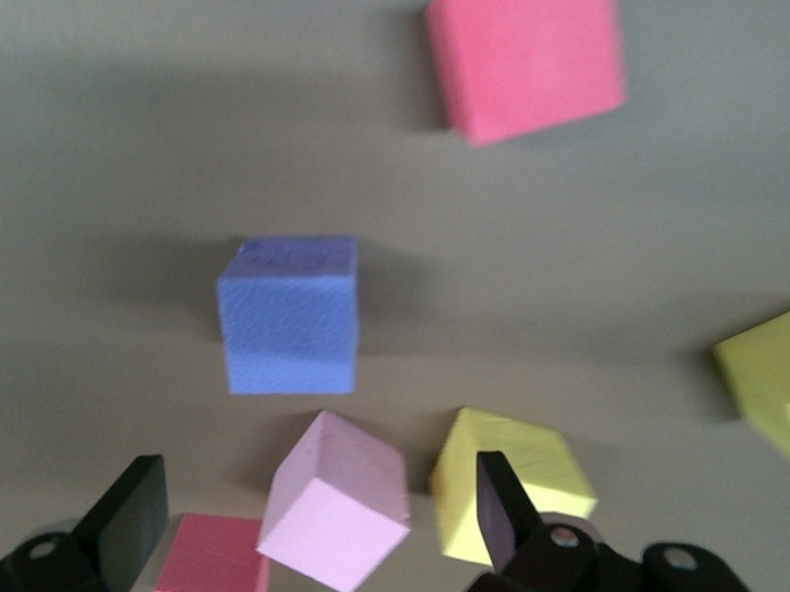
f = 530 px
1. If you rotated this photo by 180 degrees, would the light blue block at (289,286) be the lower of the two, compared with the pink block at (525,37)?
No.
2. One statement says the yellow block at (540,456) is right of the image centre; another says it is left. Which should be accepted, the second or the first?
The first.
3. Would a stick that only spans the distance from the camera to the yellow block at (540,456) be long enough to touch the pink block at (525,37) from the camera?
Yes.
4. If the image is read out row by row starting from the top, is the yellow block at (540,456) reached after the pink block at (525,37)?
Yes.
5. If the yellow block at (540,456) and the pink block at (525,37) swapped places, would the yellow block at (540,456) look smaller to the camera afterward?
No.
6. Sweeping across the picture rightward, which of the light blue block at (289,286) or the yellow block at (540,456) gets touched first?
The light blue block.
